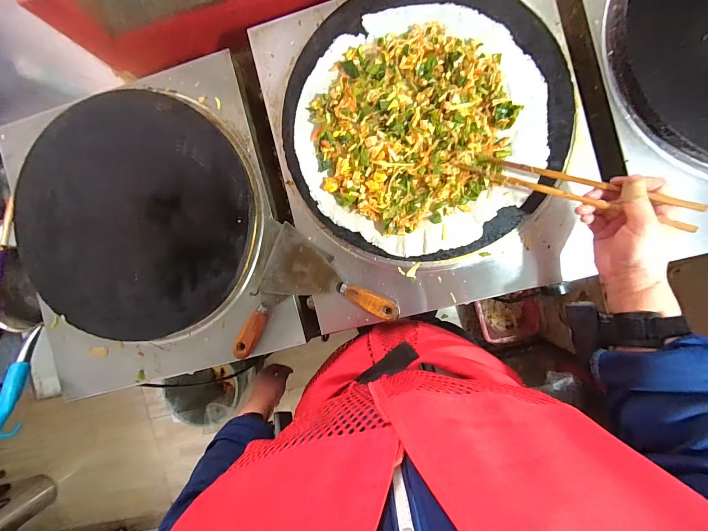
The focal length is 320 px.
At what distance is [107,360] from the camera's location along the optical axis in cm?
54.1

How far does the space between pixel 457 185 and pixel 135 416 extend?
1671 mm

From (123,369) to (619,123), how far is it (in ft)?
2.786

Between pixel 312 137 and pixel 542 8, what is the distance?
0.368 metres

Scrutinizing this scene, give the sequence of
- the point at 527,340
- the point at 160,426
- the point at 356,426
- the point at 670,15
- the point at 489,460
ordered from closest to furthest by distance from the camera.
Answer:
the point at 489,460
the point at 356,426
the point at 670,15
the point at 527,340
the point at 160,426

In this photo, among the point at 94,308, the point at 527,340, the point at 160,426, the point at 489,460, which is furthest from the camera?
the point at 160,426

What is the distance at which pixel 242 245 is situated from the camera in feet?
1.596

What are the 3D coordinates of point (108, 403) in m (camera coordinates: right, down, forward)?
(-1.078, 0.604, 1.390)

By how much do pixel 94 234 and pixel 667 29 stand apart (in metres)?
0.851

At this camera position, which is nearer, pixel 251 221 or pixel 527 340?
pixel 251 221

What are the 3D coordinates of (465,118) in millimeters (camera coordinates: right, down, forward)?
(144, -190, 411)

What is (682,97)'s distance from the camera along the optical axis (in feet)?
1.314

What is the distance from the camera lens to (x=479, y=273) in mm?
463

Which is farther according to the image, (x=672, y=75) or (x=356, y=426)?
(x=672, y=75)

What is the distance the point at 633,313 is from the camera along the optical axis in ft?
1.107

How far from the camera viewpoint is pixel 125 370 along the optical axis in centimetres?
53.8

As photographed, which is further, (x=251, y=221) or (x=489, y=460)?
(x=251, y=221)

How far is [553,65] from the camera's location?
42.1cm

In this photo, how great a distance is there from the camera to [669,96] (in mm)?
404

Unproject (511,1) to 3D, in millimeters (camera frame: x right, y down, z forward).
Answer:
(214, -357, 429)

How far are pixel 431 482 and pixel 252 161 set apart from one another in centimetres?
48.1

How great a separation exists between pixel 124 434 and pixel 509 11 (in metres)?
1.970

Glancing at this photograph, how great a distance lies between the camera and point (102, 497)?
1494mm
